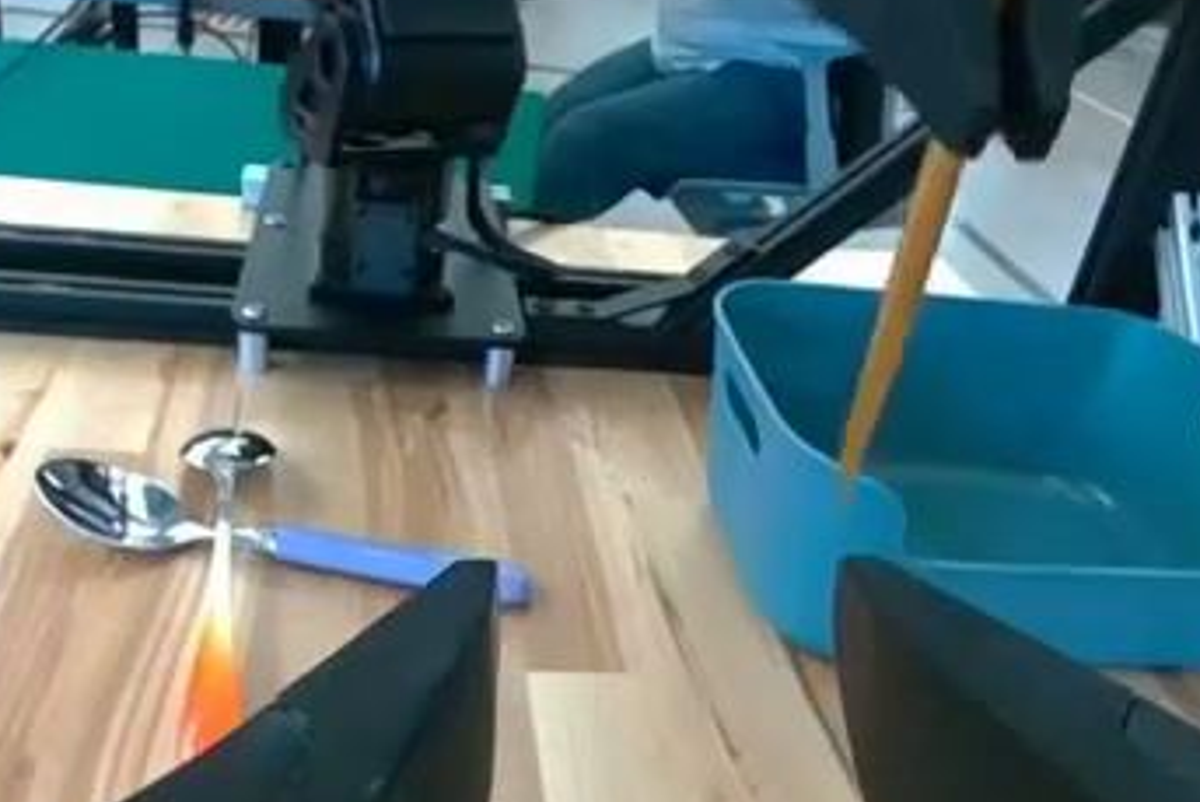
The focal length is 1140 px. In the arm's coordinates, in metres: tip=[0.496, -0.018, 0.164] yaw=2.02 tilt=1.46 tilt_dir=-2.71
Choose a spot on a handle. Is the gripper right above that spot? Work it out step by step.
Handle: at (337, 551)
Spot straight below the gripper: below the image
Error right in the image ≈ -0.070 m
Error up in the image ≈ 0.230 m
Image right, in the arm's axes = (cos(yaw), sin(yaw)) = (cos(2.02), sin(2.02)) = (-0.434, 0.901)
Image up, in the arm's axes = (-sin(yaw), cos(yaw)) = (-0.901, -0.434)
Move = error right × image right + error up × image up = -0.070 × (-0.434, 0.901) + 0.230 × (-0.901, -0.434) = (-0.177, -0.163) m
New position = tip + move = (0.496, -0.018) + (-0.177, -0.163) = (0.319, -0.181) m
Distance to move = √((-0.177)² + (-0.163)²) = 0.241 m
Lined up (within 0.02 m)? 0.241 ≥ 0.02, so no
